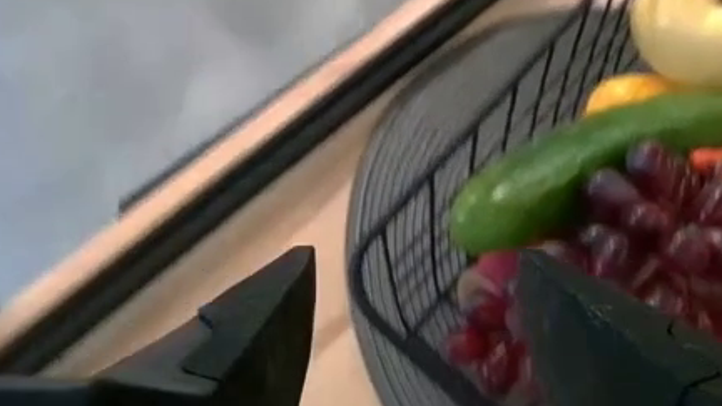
the cucumber located at x=574, y=166 distance from viewpoint: 0.224 m
more remote of the spot at x=299, y=64 and the spot at x=271, y=294: the spot at x=299, y=64
d(the spot at x=311, y=9, the cucumber located at x=574, y=166): 1.400 m
deeper object, the spot at x=188, y=106 vs the spot at x=649, y=378: the spot at x=188, y=106
3D dist the spot at x=649, y=378 to the spot at x=271, y=294: 0.052 m
the spot at x=311, y=9 z distance from camera: 1.500 m
dist the spot at x=333, y=383 to the spot at x=188, y=106: 1.212 m
the spot at x=333, y=383 vs the spot at x=664, y=27 depth delta: 0.041 m
